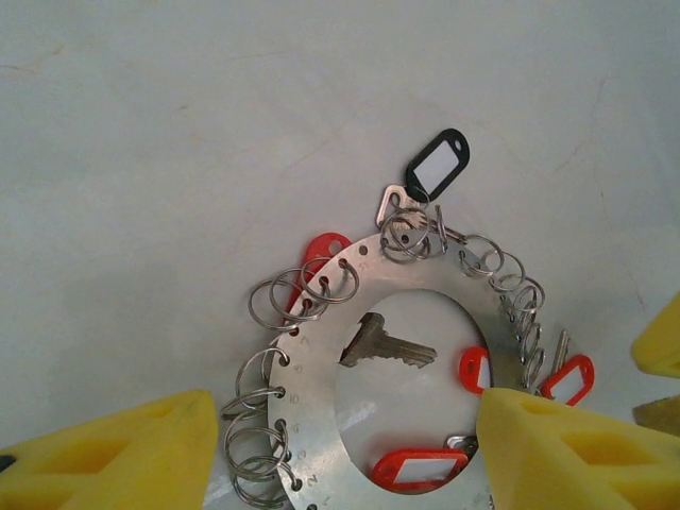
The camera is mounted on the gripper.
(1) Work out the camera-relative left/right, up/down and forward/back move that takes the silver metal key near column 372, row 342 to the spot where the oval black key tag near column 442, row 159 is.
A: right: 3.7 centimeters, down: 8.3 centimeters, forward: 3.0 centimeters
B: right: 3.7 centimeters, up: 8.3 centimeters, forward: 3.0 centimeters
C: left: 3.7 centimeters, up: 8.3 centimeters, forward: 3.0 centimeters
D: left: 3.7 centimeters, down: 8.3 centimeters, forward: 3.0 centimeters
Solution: B
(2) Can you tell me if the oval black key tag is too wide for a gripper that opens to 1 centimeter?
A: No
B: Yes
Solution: B
